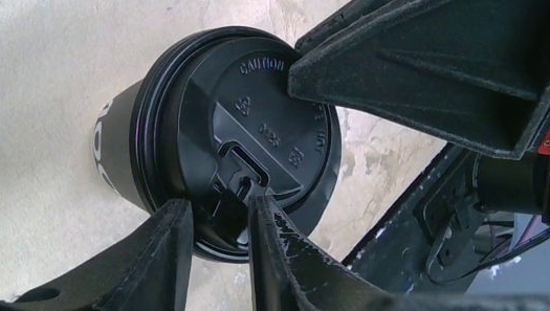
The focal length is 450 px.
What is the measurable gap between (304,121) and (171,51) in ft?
0.190

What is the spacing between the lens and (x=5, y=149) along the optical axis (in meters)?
0.213

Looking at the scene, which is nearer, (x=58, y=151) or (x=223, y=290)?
(x=58, y=151)

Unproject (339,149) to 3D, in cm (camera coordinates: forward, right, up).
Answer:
(19.1, 2.7, 0.3)

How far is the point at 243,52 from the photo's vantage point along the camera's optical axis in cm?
15.9

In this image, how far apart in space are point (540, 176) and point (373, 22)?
32.8 centimetres

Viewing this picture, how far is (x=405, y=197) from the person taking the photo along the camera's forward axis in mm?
411

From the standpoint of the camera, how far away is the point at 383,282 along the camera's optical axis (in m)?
0.385

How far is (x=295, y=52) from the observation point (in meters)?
0.175

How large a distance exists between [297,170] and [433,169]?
0.950 ft

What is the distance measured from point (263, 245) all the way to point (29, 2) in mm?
193

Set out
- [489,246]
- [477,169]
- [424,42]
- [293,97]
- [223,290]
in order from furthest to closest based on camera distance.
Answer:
[489,246]
[477,169]
[223,290]
[293,97]
[424,42]

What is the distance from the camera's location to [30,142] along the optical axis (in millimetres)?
219

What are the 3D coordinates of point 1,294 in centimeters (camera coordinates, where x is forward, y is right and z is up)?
(21.4, -13.4, -6.8)

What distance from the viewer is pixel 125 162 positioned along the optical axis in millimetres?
160

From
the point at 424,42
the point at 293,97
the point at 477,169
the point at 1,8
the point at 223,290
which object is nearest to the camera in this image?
the point at 424,42

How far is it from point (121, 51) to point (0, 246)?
0.119 m

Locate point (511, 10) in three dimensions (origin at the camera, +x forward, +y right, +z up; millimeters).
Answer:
(131, 68, 41)

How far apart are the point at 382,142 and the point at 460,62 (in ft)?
0.819

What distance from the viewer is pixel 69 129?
0.231 m

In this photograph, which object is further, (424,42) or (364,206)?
(364,206)

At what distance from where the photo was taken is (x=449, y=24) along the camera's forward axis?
0.136 metres

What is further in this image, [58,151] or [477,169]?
[477,169]
